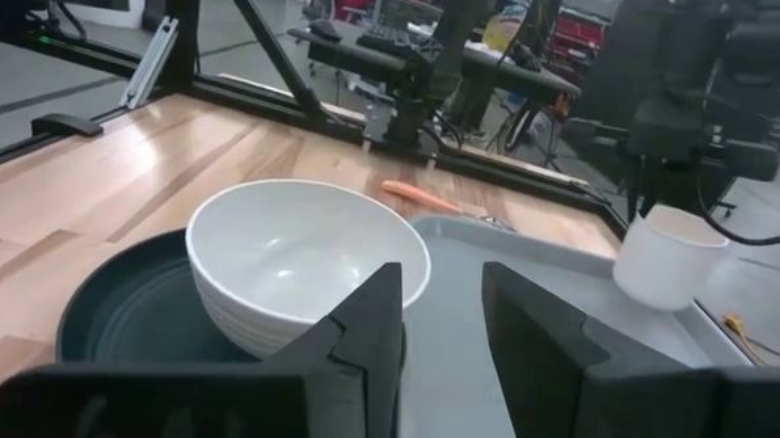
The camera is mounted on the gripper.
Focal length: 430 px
Compared with the jaws, is the cup located at (669, 257) on the left or the right?
Answer:
right
Compared with the jaws, is the bowl located at (310, 266) on the left or the right?
Answer:
left
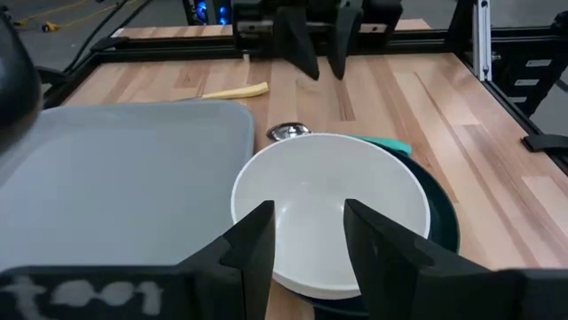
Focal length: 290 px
Compared with the jaws, is the bowl located at (330, 211) on the left or the right?
Answer:
right
